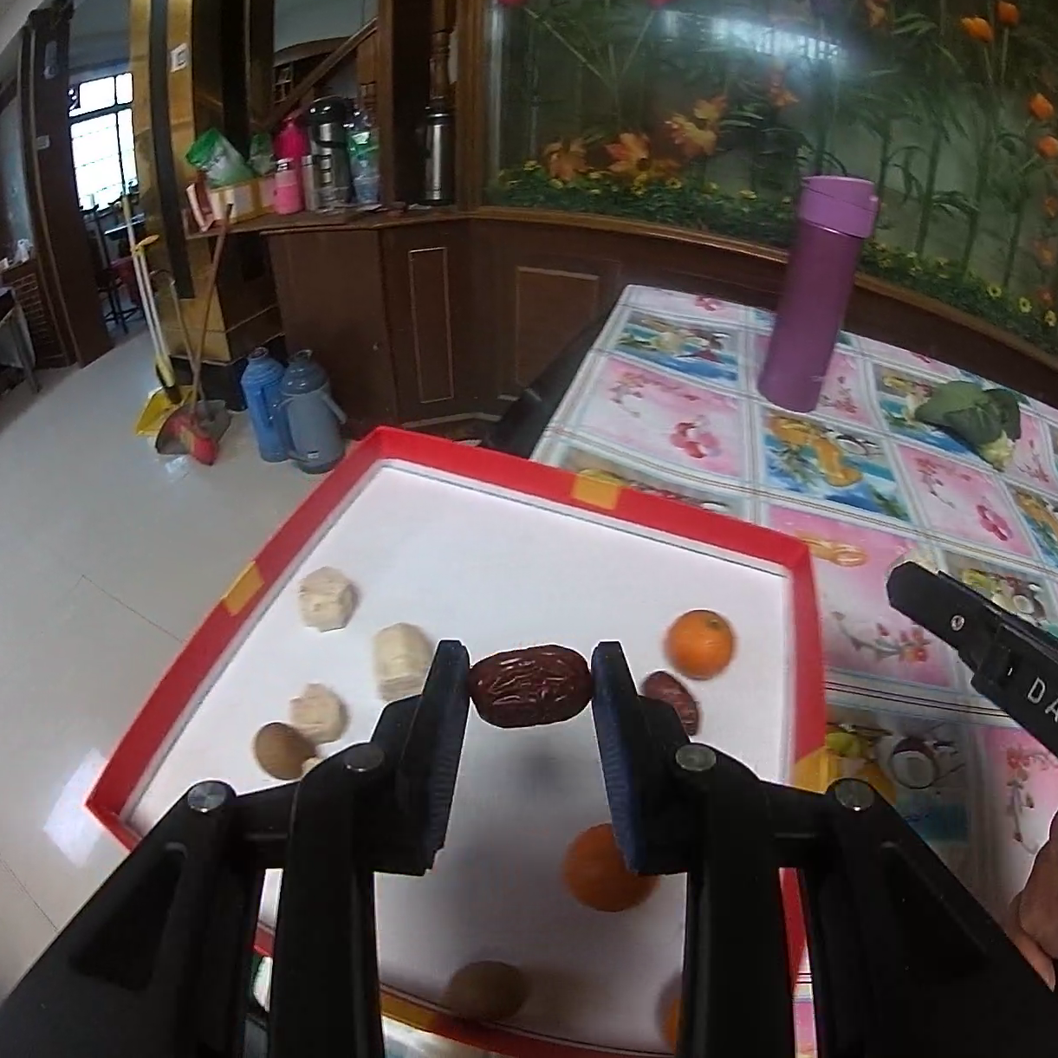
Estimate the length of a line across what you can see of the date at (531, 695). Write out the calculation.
Physical size ≈ 1.8 cm
Opposite edges: (524, 648), (536, 725)
Size in pixels = √((536 - 524)² + (725 - 648)²) = 78 px
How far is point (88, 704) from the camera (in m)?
0.927
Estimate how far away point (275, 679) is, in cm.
21.3
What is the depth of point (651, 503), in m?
0.290
